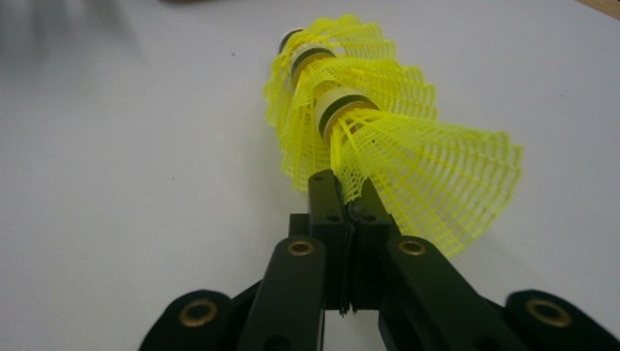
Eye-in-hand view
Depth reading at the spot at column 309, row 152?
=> around 13.6 centimetres
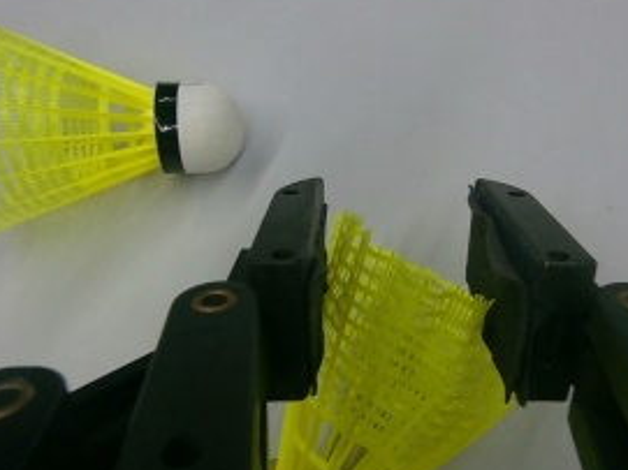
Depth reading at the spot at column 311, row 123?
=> around 16.4 centimetres
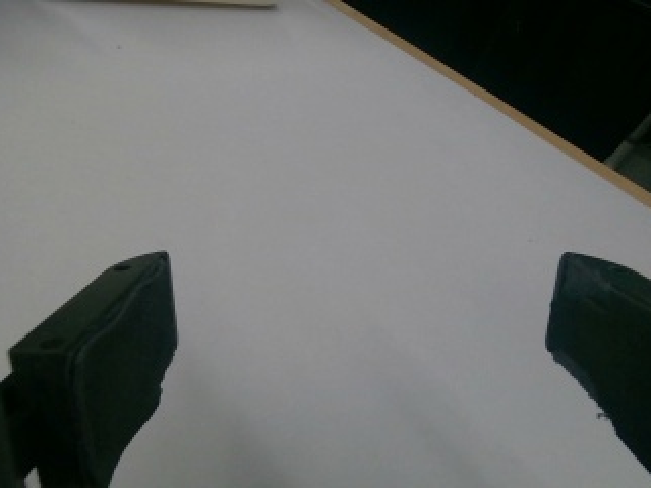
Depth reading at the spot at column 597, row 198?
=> around 35.0 centimetres
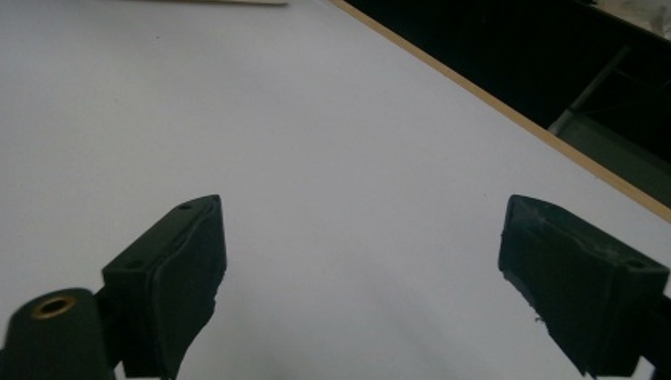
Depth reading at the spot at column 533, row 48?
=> around 142.7 centimetres
